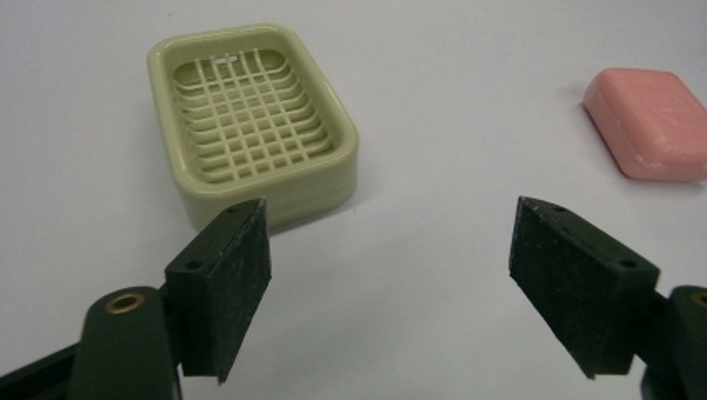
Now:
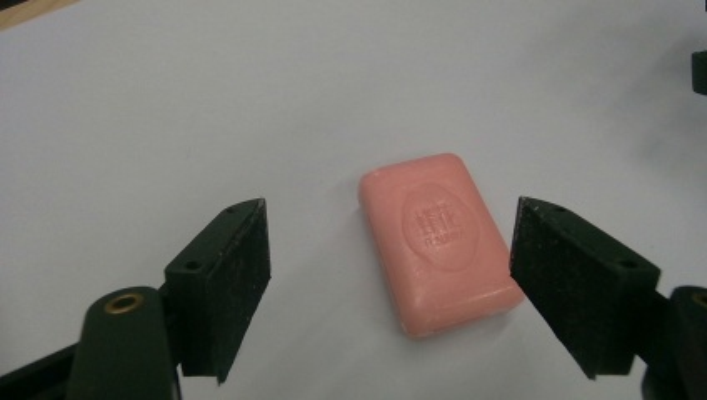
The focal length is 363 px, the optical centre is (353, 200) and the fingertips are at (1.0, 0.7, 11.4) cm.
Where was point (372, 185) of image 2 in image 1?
[614, 75]
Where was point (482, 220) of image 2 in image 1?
[703, 110]
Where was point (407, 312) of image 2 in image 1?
[648, 145]
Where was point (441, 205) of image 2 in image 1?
[670, 95]
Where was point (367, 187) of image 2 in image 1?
[609, 76]
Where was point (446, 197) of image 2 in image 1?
[673, 92]
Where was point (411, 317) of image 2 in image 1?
[651, 148]
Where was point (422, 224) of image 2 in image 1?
[658, 101]
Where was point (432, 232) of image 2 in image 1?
[667, 107]
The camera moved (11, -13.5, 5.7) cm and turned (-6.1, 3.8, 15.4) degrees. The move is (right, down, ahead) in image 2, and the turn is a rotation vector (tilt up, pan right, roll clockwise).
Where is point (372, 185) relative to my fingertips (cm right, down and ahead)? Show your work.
Match in image 1: (614, 75)
Lens distortion: small
Corrected for the turn = (614, 75) rotated by (6.1, -3.8, -15.4) degrees = (544, -27)
Disparity in y = -27 - 185 = -212 px
Pixels from centre = -27 - 200 = -227 px
Depth = (focal length * move down - pixels from centre * move ahead) / disparity = (363 * (-13.5) - (-227) * 5.7) / (-212) = (-4900.5 - (-1293.9)) / (-212) = -3606.6 / (-212) = 17.0 cm
Right of the camera = (x - centre x) * depth / focal length = (372 - 353) * 17.0 / 363 = 0.9 cm
Down from the camera = (y - centre y) * depth / focal length = (185 - 200) * 17.0 / 363 = -0.7 cm
From the fingertips = (right, down, depth) - fingertips = (0.9, -0.7, 17.0) - (1.0, 0.7, 11.4) = (-0.1, -1.4, 5.6) cm
Would closing now pinch that exact spot? no
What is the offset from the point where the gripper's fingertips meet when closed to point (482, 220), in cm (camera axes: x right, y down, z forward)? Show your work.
Match in image 1: (703, 110)
Lens distortion: small
Corrected for the turn = (703, 110) rotated by (6.1, -3.8, -15.4) degrees = (634, -12)
Disparity in y = -12 - 220 = -232 px
Pixels from centre = -12 - 200 = -212 px
Depth = (focal length * move down - pixels from centre * move ahead) / disparity = (363 * (-13.5) - (-212) * 5.7) / (-232) = (-4900.5 - (-1208.4)) / (-232) = -3692.1 / (-232) = 15.9 cm
Right of the camera = (x - centre x) * depth / focal length = (482 - 353) * 15.9 / 363 = 5.7 cm
Down from the camera = (y - centre y) * depth / focal length = (220 - 200) * 15.9 / 363 = 0.9 cm
From the fingertips = (right, down, depth) - fingertips = (5.7, 0.9, 15.9) - (1.0, 0.7, 11.4) = (4.7, 0.2, 4.5) cm
Would closing now pinch that exact spot? no
